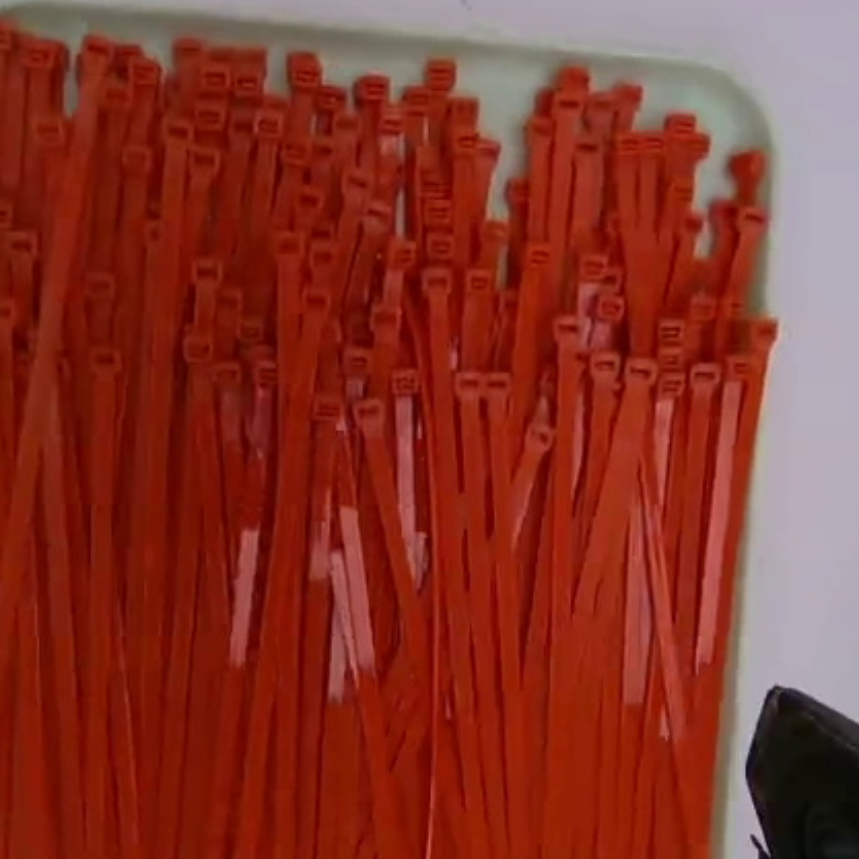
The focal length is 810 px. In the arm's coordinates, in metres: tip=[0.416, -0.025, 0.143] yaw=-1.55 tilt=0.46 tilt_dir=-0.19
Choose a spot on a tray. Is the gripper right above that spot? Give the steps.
Tray: pixel (501, 73)
Spot straight below the gripper: (305, 553)
Gap right in the image ~ 0.063 m
Gap up in the image ~ 0.153 m
Image right, in the arm's axes = (cos(yaw), sin(yaw)) = (cos(-1.55), sin(-1.55)) = (0.021, -1.000)
Image up, in the arm's axes = (-sin(yaw), cos(yaw)) = (1.000, 0.021)
Move = gap right * image right + gap up * image up = 0.063 * (0.021, -1.000) + 0.153 * (1.000, 0.021) = (0.154, -0.060) m
New position = tip + move = (0.416, -0.025) + (0.154, -0.060) = (0.570, -0.085) m
Distance to move = sqrt(0.154**2 + (-0.060)**2) = 0.165 m
Lined up (within 0.02 m)? 0.165 >= 0.02, so no
